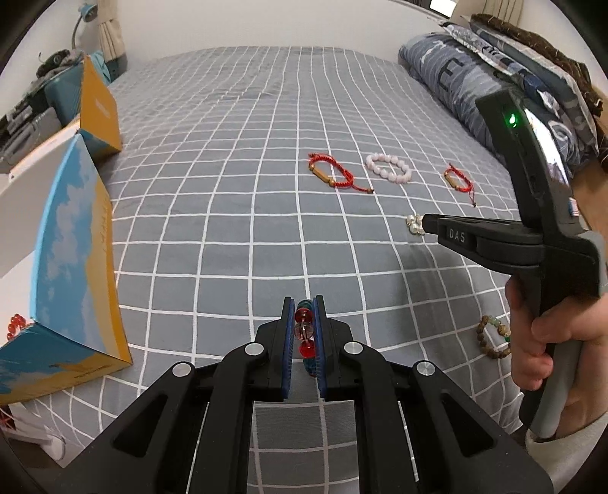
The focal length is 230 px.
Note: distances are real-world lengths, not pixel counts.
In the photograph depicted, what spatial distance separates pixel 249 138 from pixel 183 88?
0.48 m

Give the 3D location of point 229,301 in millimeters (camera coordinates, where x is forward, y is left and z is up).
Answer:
(194, 63, -45)

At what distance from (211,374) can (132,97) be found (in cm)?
94.2

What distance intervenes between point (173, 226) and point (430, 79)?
3.414 ft

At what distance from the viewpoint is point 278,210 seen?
10.03 inches

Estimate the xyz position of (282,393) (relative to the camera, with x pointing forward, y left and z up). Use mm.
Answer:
(62, 6, -44)

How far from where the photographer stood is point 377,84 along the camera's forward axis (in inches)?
26.29

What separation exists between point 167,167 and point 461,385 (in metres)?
0.46

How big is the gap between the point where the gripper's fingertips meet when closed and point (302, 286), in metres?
0.08

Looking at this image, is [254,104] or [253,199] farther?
[254,104]

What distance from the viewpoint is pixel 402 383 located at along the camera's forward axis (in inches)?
2.43

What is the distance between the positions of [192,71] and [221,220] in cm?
82.7

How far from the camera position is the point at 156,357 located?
0.16 metres

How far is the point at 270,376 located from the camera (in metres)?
0.07

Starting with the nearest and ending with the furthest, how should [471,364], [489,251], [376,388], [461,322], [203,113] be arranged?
[376,388] → [489,251] → [471,364] → [461,322] → [203,113]

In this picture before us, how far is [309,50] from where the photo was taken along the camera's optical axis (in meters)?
0.76

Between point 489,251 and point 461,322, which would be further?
point 461,322

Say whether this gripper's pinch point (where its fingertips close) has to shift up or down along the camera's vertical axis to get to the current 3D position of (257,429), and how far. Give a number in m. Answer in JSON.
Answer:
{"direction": "down", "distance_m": 0.096}

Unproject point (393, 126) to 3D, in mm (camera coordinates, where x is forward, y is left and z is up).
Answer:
(462, -213, 287)

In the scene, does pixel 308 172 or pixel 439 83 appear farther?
pixel 439 83

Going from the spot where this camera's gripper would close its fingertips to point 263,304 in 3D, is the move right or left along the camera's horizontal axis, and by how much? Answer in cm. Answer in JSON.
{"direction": "left", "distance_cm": 3.3}

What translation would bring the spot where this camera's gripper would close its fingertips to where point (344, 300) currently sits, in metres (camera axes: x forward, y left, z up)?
(0.073, -0.038, -0.011)

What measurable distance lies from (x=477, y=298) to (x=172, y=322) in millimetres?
323

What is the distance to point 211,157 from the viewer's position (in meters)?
0.31

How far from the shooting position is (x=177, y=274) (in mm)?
201

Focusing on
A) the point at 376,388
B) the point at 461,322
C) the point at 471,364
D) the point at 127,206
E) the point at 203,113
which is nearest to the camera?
the point at 376,388

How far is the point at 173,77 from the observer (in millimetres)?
604
